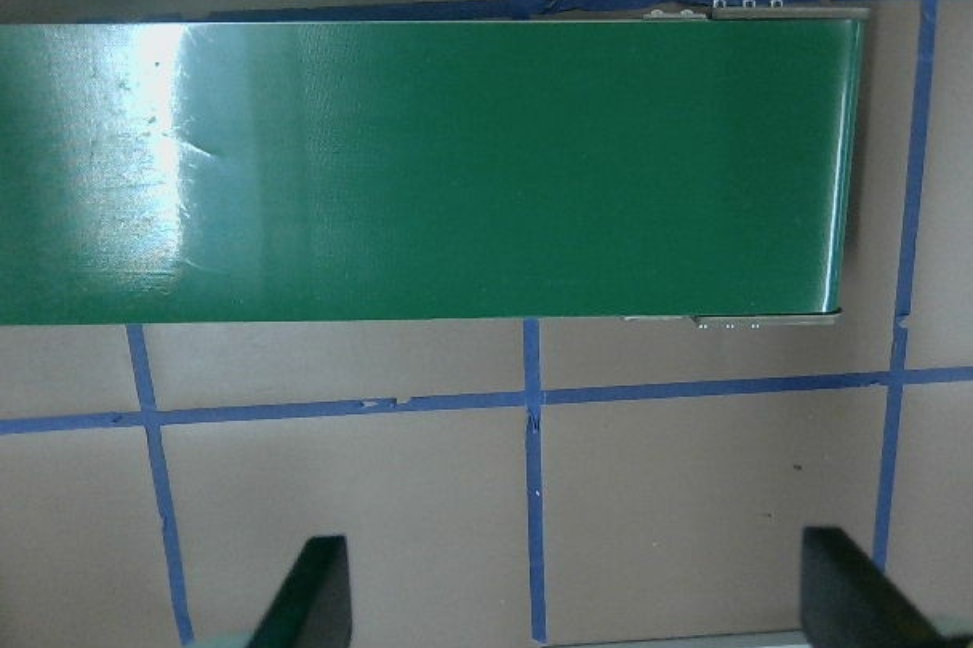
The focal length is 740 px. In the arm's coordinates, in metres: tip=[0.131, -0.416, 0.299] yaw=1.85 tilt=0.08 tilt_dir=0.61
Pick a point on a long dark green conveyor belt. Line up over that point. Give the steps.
Long dark green conveyor belt: at (418, 168)
Where the gripper would land: (527, 309)
Offset right in the image: about -0.054 m
Offset up in the image: about 0.075 m
Image right, in the arm's axes = (cos(yaw), sin(yaw)) = (cos(1.85), sin(1.85)) = (-0.276, 0.961)
Image up, in the arm's axes = (-sin(yaw), cos(yaw)) = (-0.961, -0.276)
Move = offset right * image right + offset up * image up = -0.054 * (-0.276, 0.961) + 0.075 * (-0.961, -0.276) = (-0.057, -0.073) m
Goal = tip + move = (0.131, -0.416) + (-0.057, -0.073) = (0.074, -0.489) m
Distance to move = sqrt((-0.057)^2 + (-0.073)^2) = 0.093 m
Lined up already (within 0.02 m)? 0.093 >= 0.02, so no
